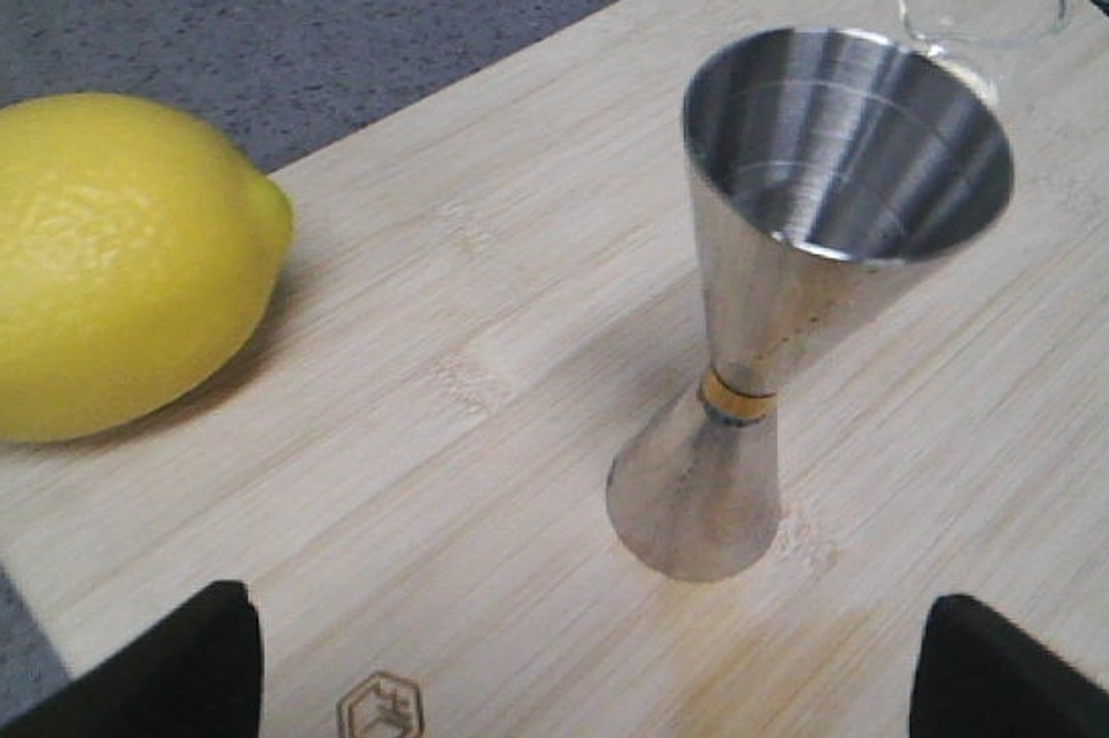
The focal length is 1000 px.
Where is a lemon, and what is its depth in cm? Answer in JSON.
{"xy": [119, 238], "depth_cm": 18.9}
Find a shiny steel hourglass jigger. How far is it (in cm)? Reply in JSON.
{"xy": [847, 163], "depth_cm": 16.5}
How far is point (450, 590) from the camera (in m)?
0.219
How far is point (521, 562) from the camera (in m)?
0.224
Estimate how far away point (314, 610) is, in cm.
21.3
